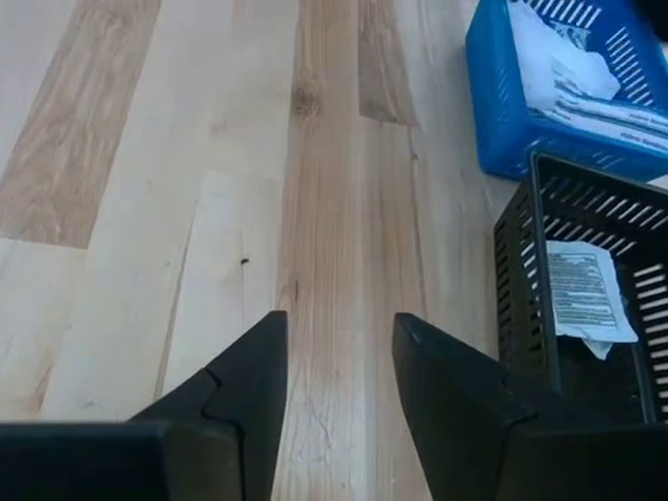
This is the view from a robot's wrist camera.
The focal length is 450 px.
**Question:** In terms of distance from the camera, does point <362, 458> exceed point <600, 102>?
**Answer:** no

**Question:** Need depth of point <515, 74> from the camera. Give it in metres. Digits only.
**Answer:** 0.25

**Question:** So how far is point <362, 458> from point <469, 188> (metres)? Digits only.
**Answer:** 0.17

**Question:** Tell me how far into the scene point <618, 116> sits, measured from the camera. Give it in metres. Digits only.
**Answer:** 0.27

